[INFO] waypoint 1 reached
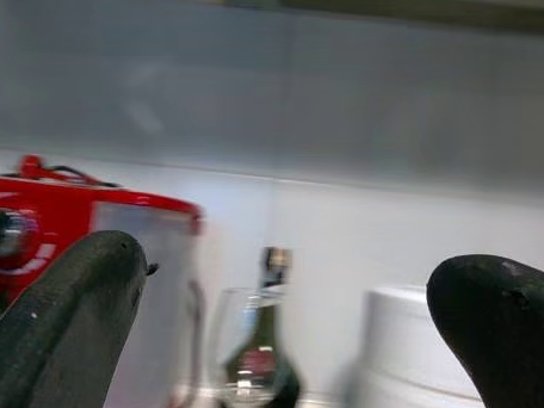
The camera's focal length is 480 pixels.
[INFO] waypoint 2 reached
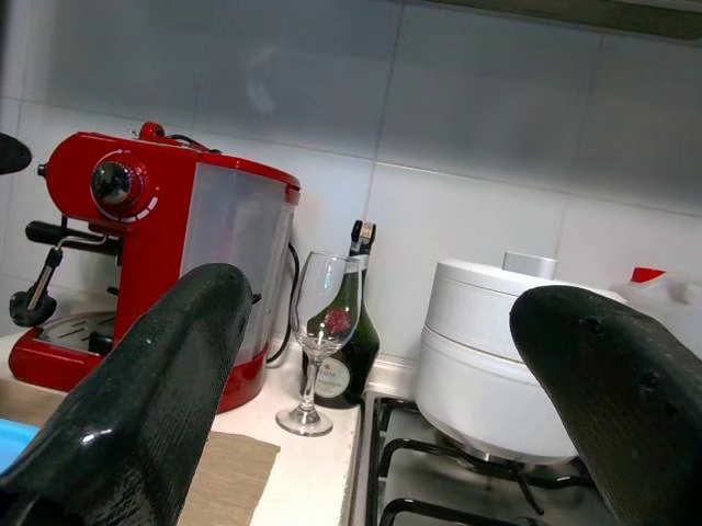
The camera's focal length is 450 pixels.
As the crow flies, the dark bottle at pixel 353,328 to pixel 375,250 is 188 mm.
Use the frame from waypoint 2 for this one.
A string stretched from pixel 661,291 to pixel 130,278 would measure 607 mm.
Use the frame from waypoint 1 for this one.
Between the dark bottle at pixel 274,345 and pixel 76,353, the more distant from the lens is the dark bottle at pixel 274,345.
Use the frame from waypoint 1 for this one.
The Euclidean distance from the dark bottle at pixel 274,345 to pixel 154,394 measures 139 mm.
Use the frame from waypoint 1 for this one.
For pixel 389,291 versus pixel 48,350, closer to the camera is pixel 48,350.
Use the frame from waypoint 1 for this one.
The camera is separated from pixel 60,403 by 61 mm.
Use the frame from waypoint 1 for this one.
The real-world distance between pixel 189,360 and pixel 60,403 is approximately 565 mm.
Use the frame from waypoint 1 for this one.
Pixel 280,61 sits 664 mm from the camera.
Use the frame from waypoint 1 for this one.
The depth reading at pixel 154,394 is 446 mm.
